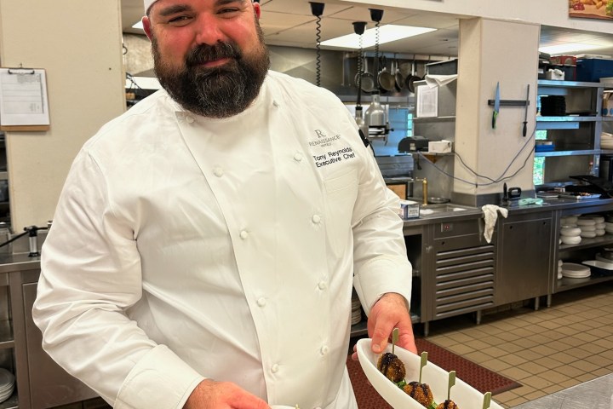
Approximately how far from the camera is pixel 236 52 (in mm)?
1192

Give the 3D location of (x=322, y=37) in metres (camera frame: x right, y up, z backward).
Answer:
(0.17, 1.86, -6.07)

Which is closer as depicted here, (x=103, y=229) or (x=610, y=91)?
(x=103, y=229)

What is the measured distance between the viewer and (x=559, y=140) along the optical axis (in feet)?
19.2

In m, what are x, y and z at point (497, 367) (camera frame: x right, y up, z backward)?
(1.28, -1.09, -3.66)

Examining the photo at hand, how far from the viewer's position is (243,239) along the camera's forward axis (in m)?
1.20

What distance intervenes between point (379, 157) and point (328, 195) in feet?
20.5

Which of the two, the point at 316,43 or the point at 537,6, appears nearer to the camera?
the point at 537,6

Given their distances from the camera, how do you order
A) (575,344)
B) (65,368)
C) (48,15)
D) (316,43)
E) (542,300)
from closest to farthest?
(65,368)
(48,15)
(575,344)
(542,300)
(316,43)

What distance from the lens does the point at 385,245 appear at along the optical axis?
1.51 metres

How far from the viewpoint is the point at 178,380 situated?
1051 millimetres

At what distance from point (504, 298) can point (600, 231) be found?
1.56 meters

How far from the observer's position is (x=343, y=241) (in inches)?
54.9

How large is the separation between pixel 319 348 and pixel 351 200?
379 mm

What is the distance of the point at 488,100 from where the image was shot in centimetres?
451

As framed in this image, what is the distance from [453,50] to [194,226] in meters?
6.78

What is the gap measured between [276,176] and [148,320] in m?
0.43

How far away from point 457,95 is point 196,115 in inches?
150

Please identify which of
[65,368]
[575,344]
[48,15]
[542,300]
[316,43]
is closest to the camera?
[65,368]

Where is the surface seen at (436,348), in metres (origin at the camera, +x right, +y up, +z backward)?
(0.95, -1.05, -3.99)

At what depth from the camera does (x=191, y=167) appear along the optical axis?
1.21m

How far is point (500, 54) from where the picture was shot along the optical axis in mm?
4551

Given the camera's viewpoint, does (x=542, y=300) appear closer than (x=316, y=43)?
Yes
